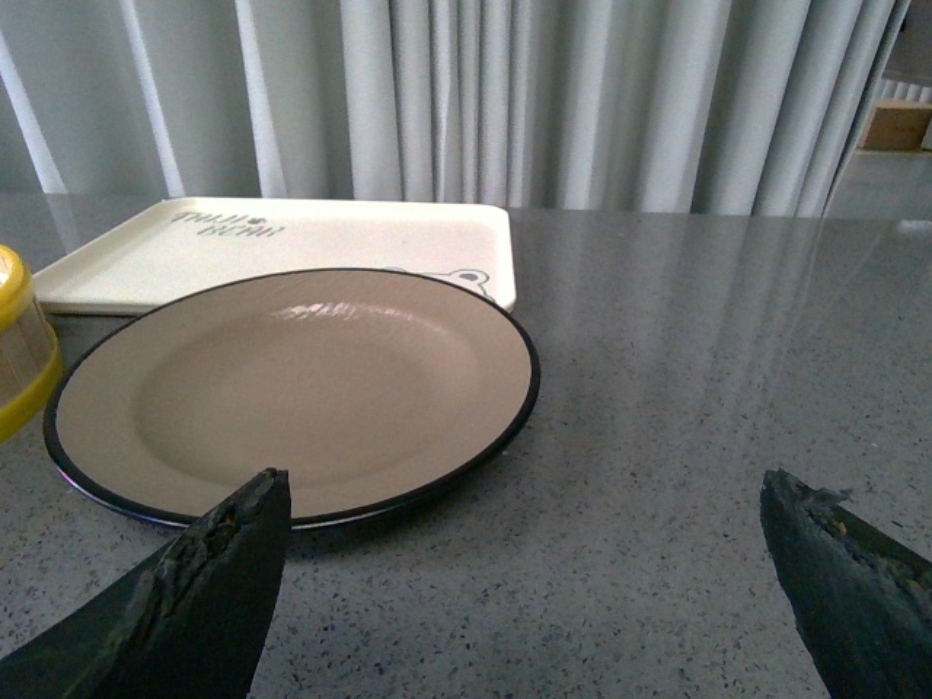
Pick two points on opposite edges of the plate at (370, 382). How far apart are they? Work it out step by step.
Actual size ≈ 21.0 cm
Edge pixels: (45, 427), (538, 373)
Size in pixels = √((538 − 45)² + (427 − 373)²) = 496 px
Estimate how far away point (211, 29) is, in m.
0.63
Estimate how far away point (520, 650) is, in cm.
20.9
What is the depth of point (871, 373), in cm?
38.0
